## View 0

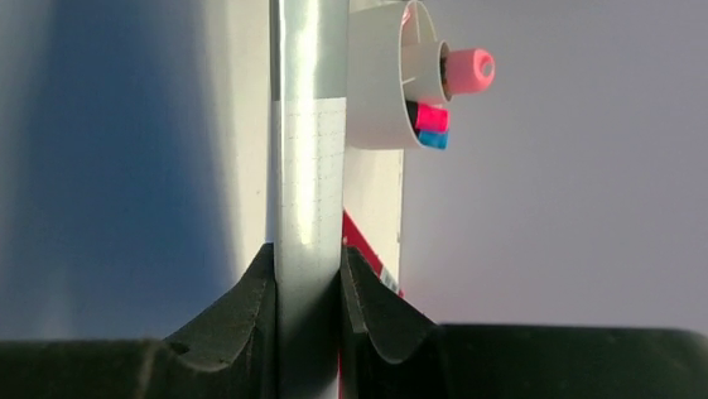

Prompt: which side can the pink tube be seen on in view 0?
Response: right

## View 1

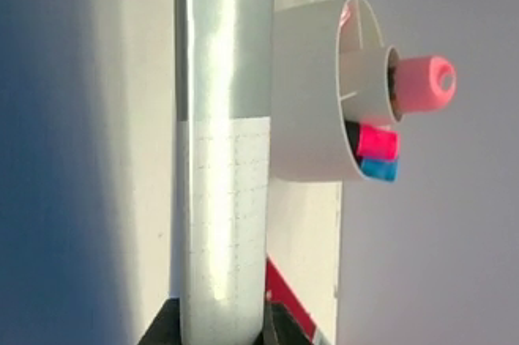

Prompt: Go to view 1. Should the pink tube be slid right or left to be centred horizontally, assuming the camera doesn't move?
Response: left

